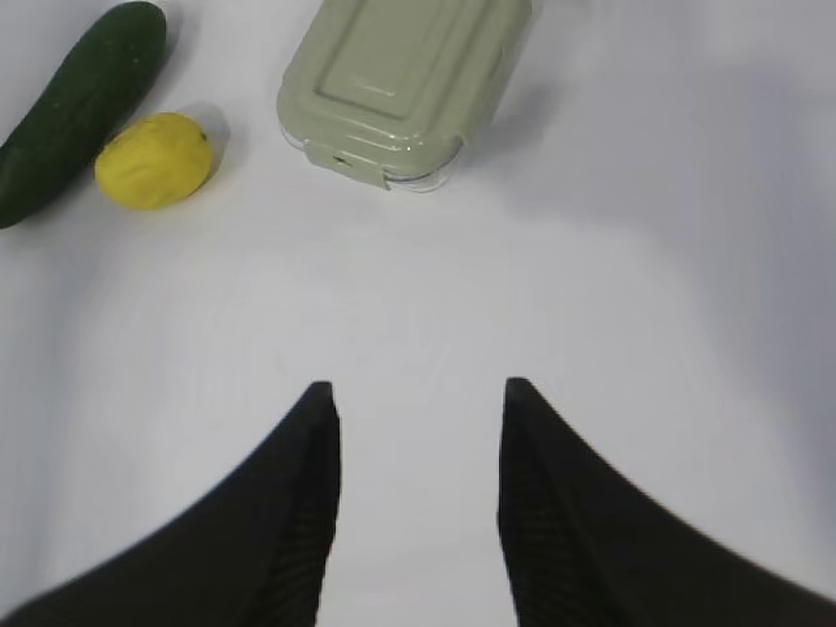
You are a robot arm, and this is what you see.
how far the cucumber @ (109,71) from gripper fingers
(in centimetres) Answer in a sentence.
From the end effector fingertips to the cucumber @ (109,71) it is 36.8 cm.

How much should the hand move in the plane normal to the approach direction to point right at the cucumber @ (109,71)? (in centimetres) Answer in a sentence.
To center the cucumber @ (109,71) on the tool axis, the gripper moves 18.0 cm left and 3.2 cm up.

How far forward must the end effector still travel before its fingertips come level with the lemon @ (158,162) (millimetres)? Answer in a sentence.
Projected onto the approach axis, the distance from the fingertips to the lemon @ (158,162) comes to 263 mm.

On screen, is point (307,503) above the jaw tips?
No.

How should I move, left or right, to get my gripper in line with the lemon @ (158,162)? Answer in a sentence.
To center on the lemon @ (158,162), the arm must translate left.

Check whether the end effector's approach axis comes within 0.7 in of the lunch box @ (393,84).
No

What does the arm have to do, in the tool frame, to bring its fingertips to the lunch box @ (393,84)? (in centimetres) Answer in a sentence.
Using the gripper's own axes, the move from the fingertips to the lunch box @ (393,84) is 0.6 cm left, 3.4 cm up and 23.6 cm forward.

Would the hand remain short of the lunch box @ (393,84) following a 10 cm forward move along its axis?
Yes

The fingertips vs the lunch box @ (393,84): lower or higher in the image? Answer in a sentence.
In the image, the fingertips appear lower than the lunch box @ (393,84).

